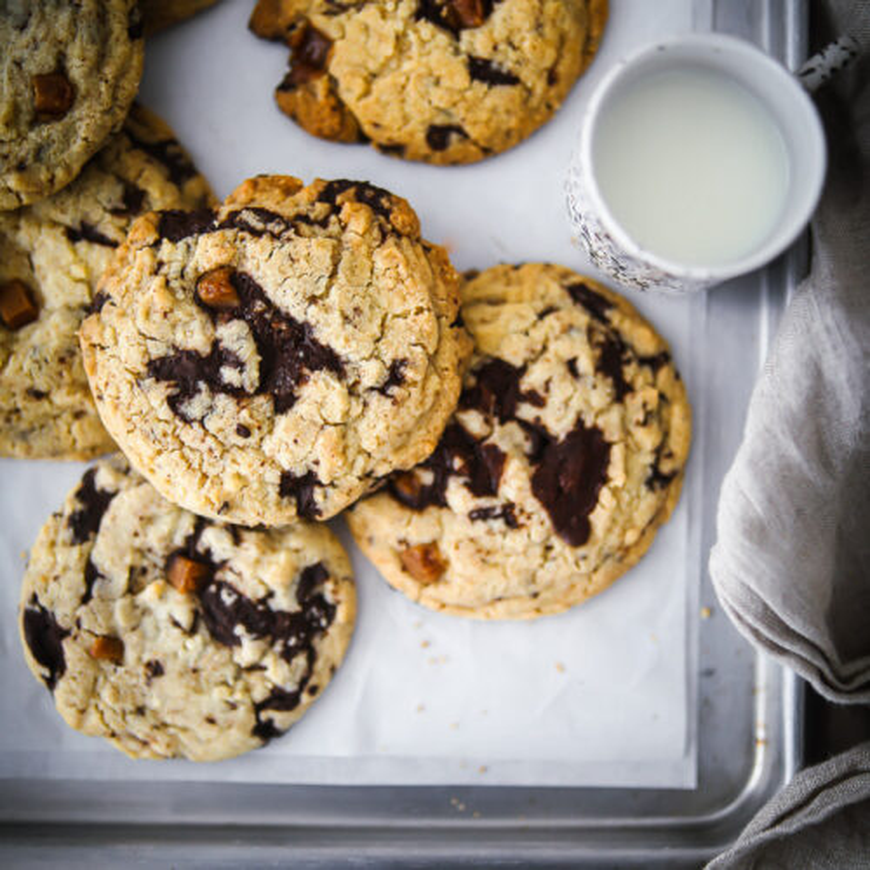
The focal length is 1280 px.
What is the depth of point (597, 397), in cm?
38.2
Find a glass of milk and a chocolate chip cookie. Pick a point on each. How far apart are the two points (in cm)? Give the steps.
Glass of milk: pixel (695, 164), depth ≈ 34.7 cm
Chocolate chip cookie: pixel (277, 350), depth ≈ 34.8 cm
Offset across the image ≈ 12.4 cm
Depth offset = 34.8 - 34.7 = 0.1 cm
Total distance = sqrt(offset across the image^2 + depth offset^2) = sqrt(12.4^2 + 0.1^2) = 12.4 cm
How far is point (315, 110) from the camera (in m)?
0.392
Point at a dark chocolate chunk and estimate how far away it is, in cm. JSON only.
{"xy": [272, 348], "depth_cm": 34.8}
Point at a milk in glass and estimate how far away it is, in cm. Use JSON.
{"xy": [691, 166], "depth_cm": 34.7}
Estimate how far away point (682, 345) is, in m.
0.413
